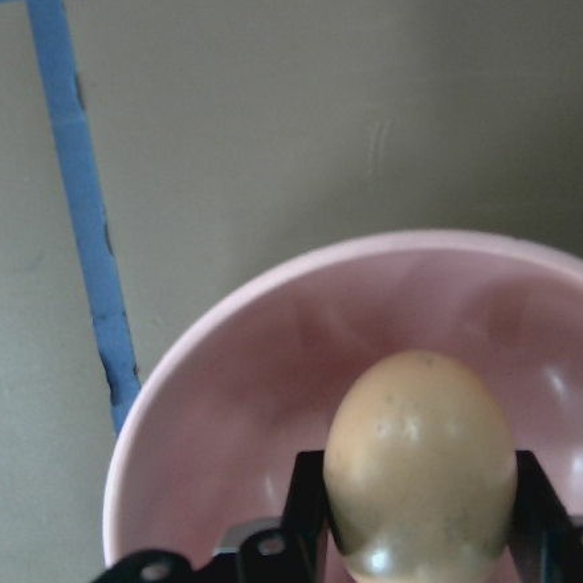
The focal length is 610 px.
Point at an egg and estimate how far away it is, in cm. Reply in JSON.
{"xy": [420, 457], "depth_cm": 12.7}
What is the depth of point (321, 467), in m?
0.149
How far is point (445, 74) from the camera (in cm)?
16.0
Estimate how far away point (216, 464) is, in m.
0.151
